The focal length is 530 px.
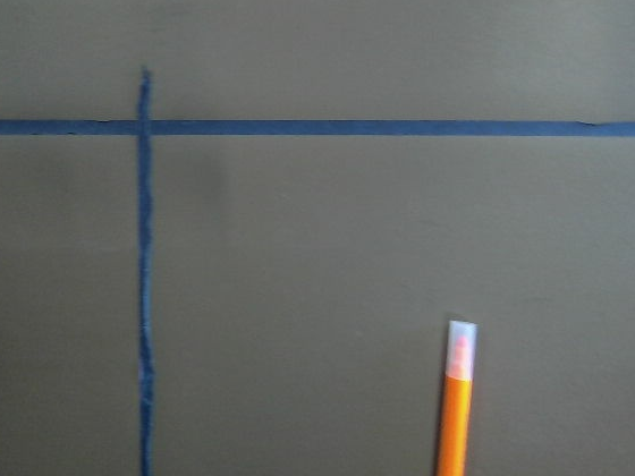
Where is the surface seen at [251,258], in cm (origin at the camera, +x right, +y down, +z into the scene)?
(-4.4, 1.4, 35.2)

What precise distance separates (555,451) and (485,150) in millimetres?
207

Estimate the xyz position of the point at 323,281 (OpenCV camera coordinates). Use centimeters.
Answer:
(0.4, 2.9, 35.1)

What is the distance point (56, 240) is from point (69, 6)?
0.157m

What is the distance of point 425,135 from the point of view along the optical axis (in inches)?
13.82

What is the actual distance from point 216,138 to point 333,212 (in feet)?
0.303

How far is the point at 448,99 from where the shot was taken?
351 mm

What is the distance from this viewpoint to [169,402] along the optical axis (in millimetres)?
351

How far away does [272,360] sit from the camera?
351 millimetres

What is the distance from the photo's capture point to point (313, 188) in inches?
13.84

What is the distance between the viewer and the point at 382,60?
1.153ft

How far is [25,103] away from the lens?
0.353 meters

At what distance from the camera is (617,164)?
1.148 feet

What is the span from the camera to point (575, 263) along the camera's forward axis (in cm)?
35.0

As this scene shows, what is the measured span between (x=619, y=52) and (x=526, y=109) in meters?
0.075

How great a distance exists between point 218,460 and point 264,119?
0.228 m

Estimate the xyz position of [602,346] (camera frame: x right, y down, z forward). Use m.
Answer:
(0.191, 0.073, 0.350)

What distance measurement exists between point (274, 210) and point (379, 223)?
0.070 metres
